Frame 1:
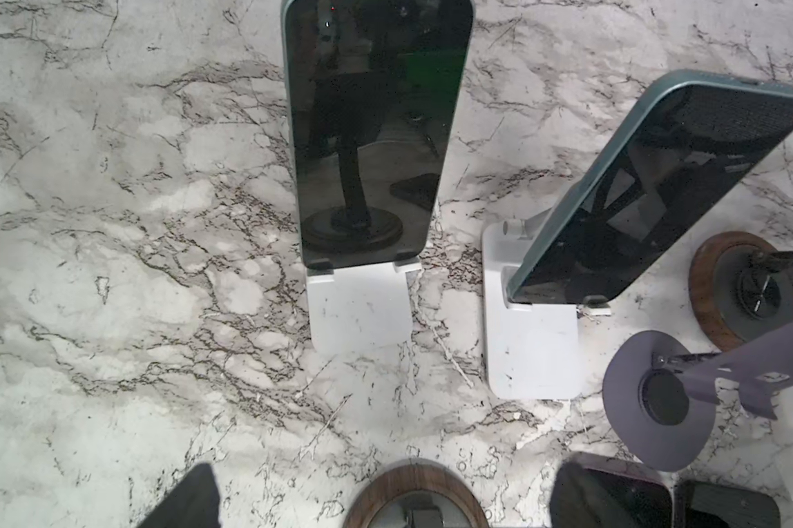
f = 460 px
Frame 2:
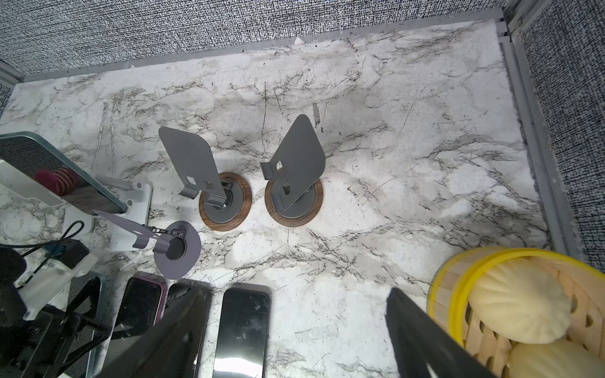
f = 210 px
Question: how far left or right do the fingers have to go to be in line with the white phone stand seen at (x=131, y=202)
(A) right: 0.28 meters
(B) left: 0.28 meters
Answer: B

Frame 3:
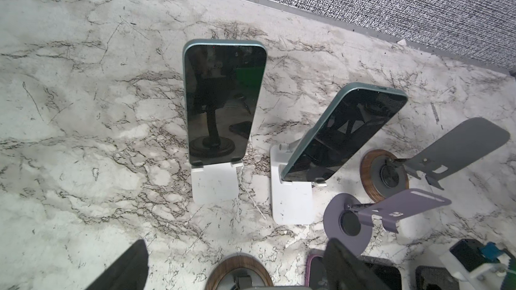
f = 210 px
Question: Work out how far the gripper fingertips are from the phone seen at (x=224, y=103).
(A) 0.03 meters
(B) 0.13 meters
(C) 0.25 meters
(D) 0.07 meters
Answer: B

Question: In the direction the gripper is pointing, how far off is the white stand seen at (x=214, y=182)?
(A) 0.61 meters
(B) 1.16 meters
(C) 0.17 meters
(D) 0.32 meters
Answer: C

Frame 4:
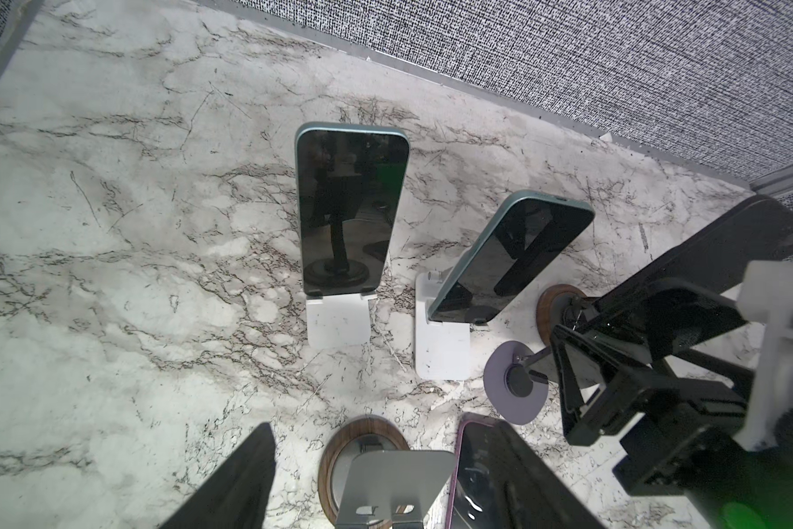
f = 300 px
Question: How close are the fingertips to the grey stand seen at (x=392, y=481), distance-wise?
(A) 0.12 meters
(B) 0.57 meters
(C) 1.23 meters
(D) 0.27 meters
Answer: A

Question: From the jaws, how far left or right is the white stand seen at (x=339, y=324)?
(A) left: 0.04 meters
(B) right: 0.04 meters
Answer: A

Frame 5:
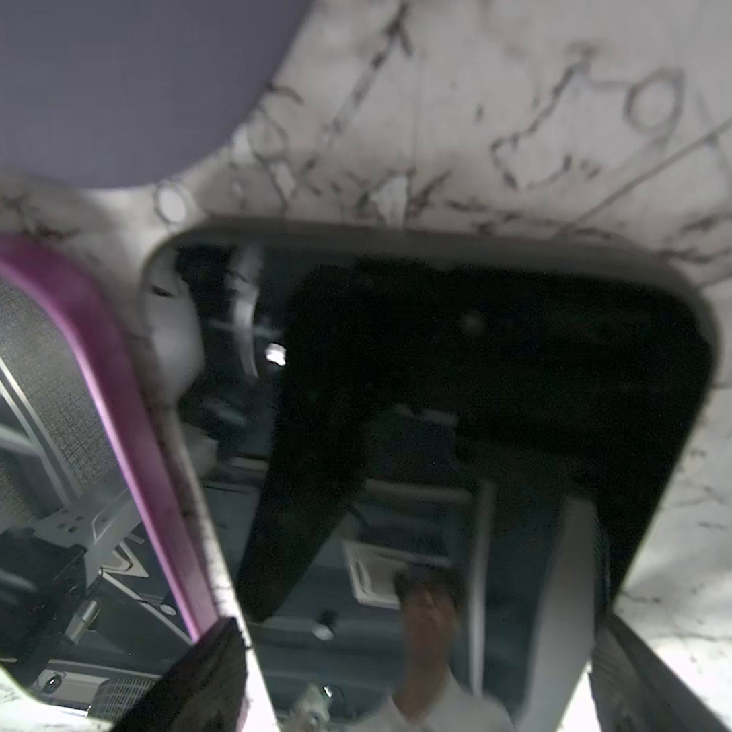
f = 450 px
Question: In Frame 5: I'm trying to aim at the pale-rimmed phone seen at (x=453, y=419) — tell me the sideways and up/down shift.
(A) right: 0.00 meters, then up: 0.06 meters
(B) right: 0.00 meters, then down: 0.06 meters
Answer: A

